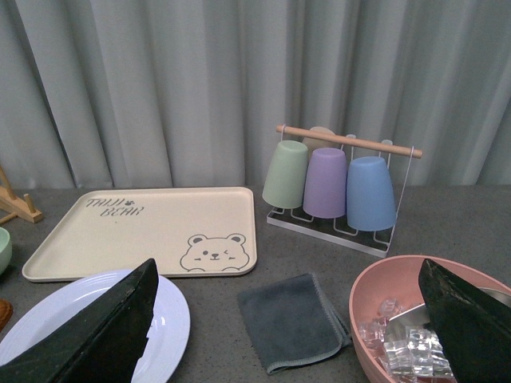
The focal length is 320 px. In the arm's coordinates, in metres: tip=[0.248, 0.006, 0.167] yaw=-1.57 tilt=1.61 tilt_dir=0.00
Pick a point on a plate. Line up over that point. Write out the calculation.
Plate: pixel (169, 331)
Going straight down, the gripper lands: below the picture
Offset right in the picture ≈ -0.121 m
Offset up in the picture ≈ 0.190 m
Picture right, in the arm's axes = (cos(yaw), sin(yaw)) = (cos(-1.57), sin(-1.57)) = (0.001, -1.000)
Picture up, in the arm's axes = (-sin(yaw), cos(yaw)) = (1.000, 0.001)
Move = offset right × picture right + offset up × picture up = -0.121 × (0.001, -1.000) + 0.190 × (1.000, 0.001) = (0.190, 0.121) m
New position = tip + move = (0.248, 0.006) + (0.190, 0.121) = (0.438, 0.127) m
Distance to move = √(0.190² + 0.121²) = 0.225 m
Lined up before moving (within 0.02 m)? 0.225 ≥ 0.02, so no
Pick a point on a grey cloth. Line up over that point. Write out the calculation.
Grey cloth: pixel (295, 327)
Going straight down, the gripper lands: below the picture
Offset right in the picture ≈ 0.037 m
Offset up in the picture ≈ 0.209 m
Picture right, in the arm's axes = (cos(yaw), sin(yaw)) = (cos(-1.57), sin(-1.57)) = (0.001, -1.000)
Picture up, in the arm's axes = (-sin(yaw), cos(yaw)) = (1.000, 0.001)
Move = offset right × picture right + offset up × picture up = 0.037 × (0.001, -1.000) + 0.209 × (1.000, 0.001) = (0.209, -0.037) m
New position = tip + move = (0.248, 0.006) + (0.209, -0.037) = (0.457, -0.031) m
Distance to move = √(0.209² + (-0.037)²) = 0.212 m
Lined up before moving (within 0.02 m)? 0.212 ≥ 0.02, so no
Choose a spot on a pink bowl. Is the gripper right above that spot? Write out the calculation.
Pink bowl: pixel (389, 278)
Going straight down, the gripper lands: below the picture
Offset right in the picture ≈ 0.156 m
Offset up in the picture ≈ 0.230 m
Picture right, in the arm's axes = (cos(yaw), sin(yaw)) = (cos(-1.57), sin(-1.57)) = (0.001, -1.000)
Picture up, in the arm's axes = (-sin(yaw), cos(yaw)) = (1.000, 0.001)
Move = offset right × picture right + offset up × picture up = 0.156 × (0.001, -1.000) + 0.230 × (1.000, 0.001) = (0.230, -0.156) m
New position = tip + move = (0.248, 0.006) + (0.230, -0.156) = (0.478, -0.150) m
Distance to move = √(0.230² + (-0.156)²) = 0.278 m
Lined up (within 0.02 m)? 0.278 ≥ 0.02, so no
